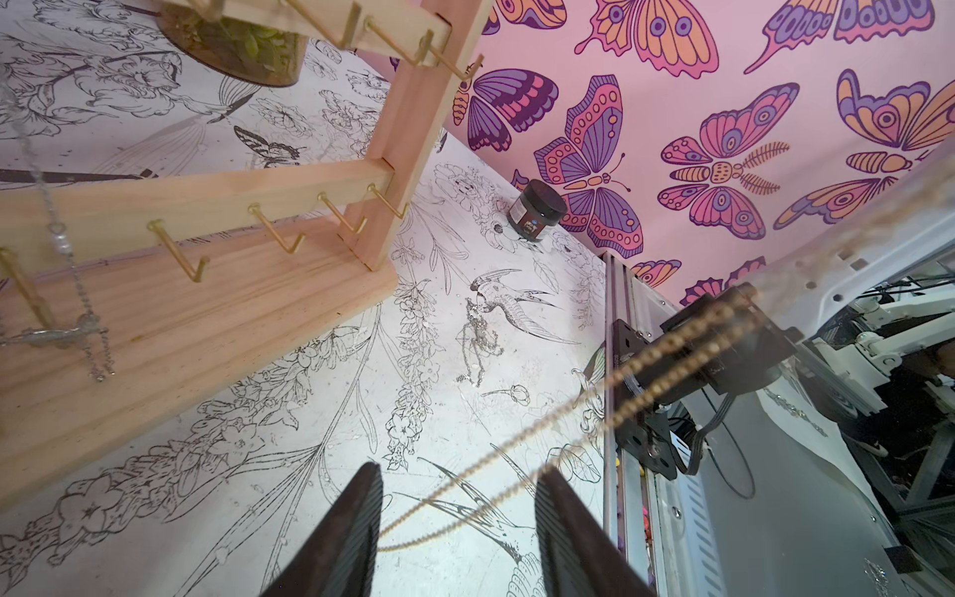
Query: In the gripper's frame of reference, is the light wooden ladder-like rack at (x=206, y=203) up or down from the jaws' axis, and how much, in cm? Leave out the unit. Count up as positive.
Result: 5.4
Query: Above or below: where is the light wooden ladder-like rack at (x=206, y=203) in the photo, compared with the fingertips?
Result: above
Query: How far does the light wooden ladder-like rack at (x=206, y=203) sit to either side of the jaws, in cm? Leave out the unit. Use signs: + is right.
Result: -11.2
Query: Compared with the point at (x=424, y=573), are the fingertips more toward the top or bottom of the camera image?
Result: top
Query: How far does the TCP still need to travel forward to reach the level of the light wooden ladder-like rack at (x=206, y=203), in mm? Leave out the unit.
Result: 86
